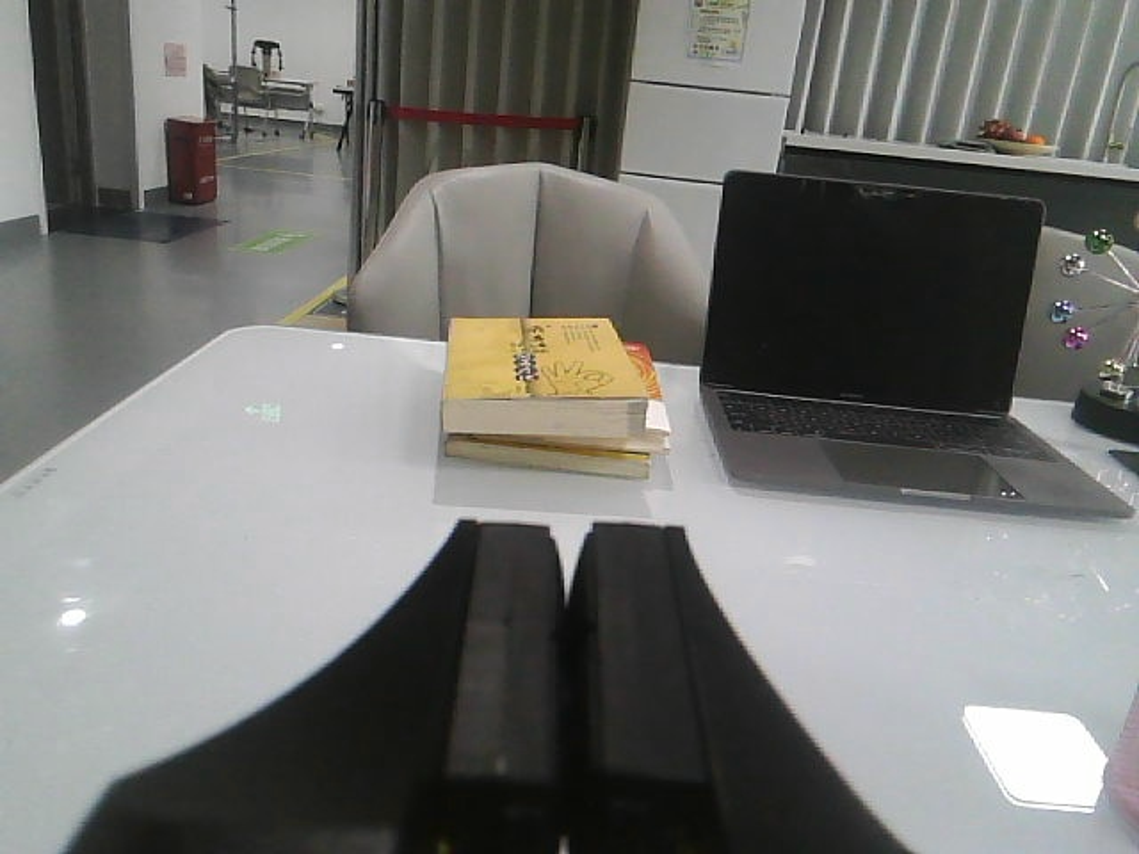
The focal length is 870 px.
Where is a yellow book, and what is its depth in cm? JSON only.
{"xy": [524, 374], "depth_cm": 63.8}
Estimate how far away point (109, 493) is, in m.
0.55
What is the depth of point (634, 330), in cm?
116.9
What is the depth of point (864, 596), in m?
0.52
